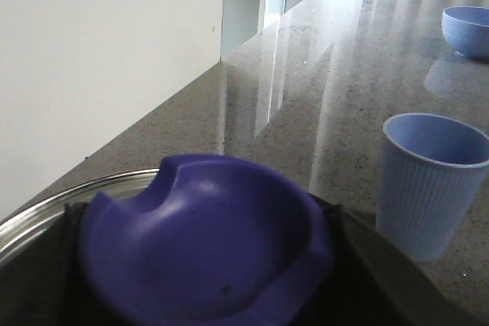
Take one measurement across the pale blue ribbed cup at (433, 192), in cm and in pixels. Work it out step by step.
True size ≈ 12.1 cm
Edges: (428, 260), (440, 115)
Size in the image = √((440 - 428)² + (260 - 115)²) = 145 px
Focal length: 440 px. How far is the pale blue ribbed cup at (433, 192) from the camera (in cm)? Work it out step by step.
Depth = focal length · true size / size in the image = 440 · 12.1 / 145 = 36.7 cm
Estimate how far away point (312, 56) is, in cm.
77.6
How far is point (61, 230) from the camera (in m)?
0.092
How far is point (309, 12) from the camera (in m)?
1.018
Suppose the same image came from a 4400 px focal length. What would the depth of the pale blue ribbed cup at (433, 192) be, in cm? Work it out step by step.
Depth = focal length · true size / size in the image = 4400 · 12.1 / 145 = 367.2 cm
